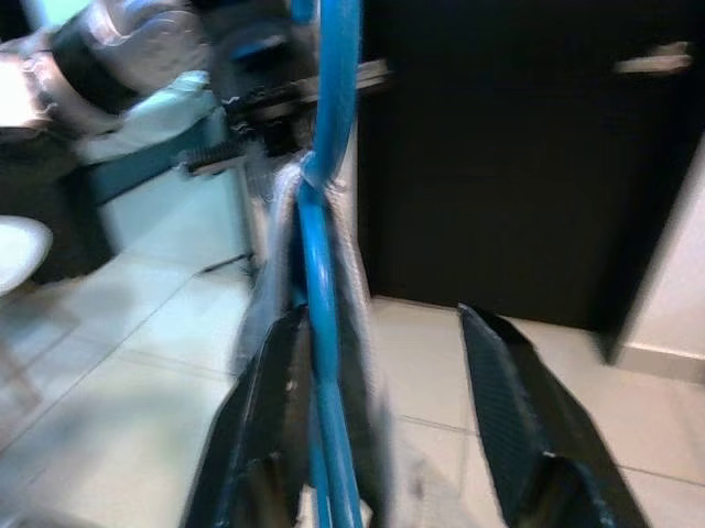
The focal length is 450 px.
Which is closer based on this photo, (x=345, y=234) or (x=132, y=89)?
(x=345, y=234)

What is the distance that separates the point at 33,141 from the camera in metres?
0.316

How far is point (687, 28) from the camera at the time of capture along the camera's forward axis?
0.896 metres

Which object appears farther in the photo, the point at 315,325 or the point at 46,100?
the point at 46,100

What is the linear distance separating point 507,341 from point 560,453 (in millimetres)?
27

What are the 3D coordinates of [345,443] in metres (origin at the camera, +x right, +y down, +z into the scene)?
(-0.002, 0.046, 0.110)

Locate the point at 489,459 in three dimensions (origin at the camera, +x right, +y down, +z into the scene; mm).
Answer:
(26, 39, 85)

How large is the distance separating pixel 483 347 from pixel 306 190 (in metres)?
0.058

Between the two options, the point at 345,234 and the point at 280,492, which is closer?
the point at 280,492

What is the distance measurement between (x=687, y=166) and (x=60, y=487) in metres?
1.457

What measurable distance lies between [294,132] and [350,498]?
194mm

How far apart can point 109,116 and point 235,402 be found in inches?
13.03

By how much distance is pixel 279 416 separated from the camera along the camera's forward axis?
72 mm

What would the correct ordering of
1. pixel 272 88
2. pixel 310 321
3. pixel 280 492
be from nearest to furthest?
pixel 280 492 → pixel 310 321 → pixel 272 88

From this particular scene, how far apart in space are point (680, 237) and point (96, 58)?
3.625 ft

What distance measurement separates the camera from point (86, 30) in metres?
0.290

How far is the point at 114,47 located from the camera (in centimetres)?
29.3

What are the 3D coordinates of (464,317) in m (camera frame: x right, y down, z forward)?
(0.027, 0.015, 0.108)

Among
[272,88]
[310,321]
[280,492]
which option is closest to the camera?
[280,492]

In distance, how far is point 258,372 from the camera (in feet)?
0.264

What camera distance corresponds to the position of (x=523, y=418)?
73 millimetres

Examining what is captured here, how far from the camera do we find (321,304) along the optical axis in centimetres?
10.5

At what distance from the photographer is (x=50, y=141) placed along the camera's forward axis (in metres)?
0.324
